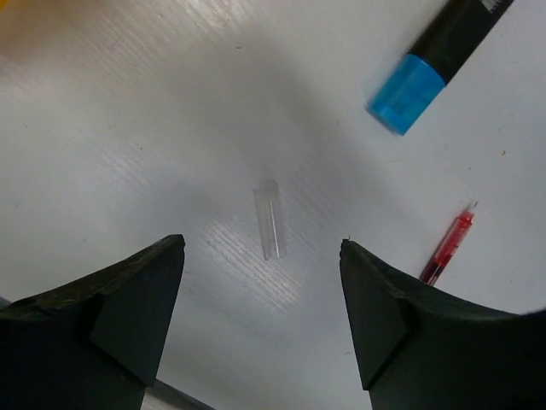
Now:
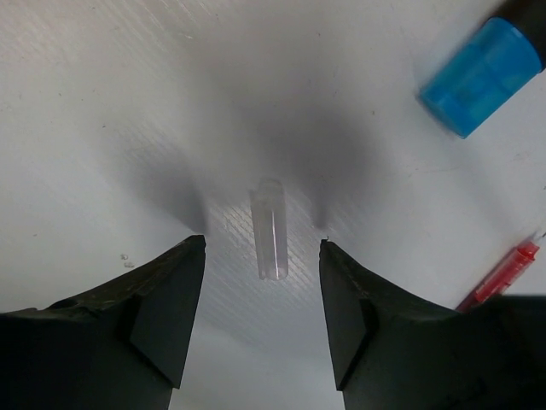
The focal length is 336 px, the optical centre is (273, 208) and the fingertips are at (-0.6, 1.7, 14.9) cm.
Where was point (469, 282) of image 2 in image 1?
[428, 249]
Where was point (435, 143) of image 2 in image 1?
[384, 141]
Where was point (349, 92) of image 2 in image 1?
[319, 110]
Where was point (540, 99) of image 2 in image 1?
[452, 105]
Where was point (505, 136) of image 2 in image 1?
[433, 132]
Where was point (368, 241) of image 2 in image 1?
[348, 222]
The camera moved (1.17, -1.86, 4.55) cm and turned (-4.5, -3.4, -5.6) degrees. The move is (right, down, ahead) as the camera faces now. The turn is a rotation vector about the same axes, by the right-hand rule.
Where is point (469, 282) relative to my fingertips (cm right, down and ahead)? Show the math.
Match in image 1: (428, 249)
Lens distortion: small
Corrected for the turn = (428, 249) rotated by (4.5, 3.4, 5.6) degrees = (448, 239)
Shift in y = 239 − 282 = -43 px
Pixels from centre = 239 − 208 = 31 px
Depth = (focal length × move down − pixels from centre × move ahead) / shift = (336 × (-1.86) − 31 × 4.55) / (-43) = (-624.96 − 141.05) / (-43) = -766.01 / (-43) = 17.8 cm
Right of the camera = (x − centre x) × depth / focal length = (469 − 273) × 17.8 / 336 = 10.4 cm
Down from the camera = (y − centre y) × depth / focal length = (282 − 208) × 17.8 / 336 = 3.9 cm
From the fingertips = (right, down, depth) − fingertips = (10.4, 3.9, 17.8) − (-0.6, 1.7, 14.9) = (11.0, 2.2, 2.9) cm
Is that point where the fingertips would close? no
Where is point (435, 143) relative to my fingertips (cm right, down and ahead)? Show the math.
Match in image 1: (384, 141)
Lens distortion: small, but the shift is too small to rely on once the turn is undone
Depth ≈ 14.1 cm
Right of the camera = (x − centre x) × depth / focal length = (435 − 273) × 14.1 / 336 = 6.8 cm
Down from the camera = (y − centre y) × depth / focal length = (143 − 208) × 14.1 / 336 = -2.7 cm
From the fingertips = (right, down, depth) − fingertips = (6.8, -2.7, 14.1) − (-0.6, 1.7, 14.9) = (7.4, -4.4, -0.8) cm
Is that point where the fingertips would close? no
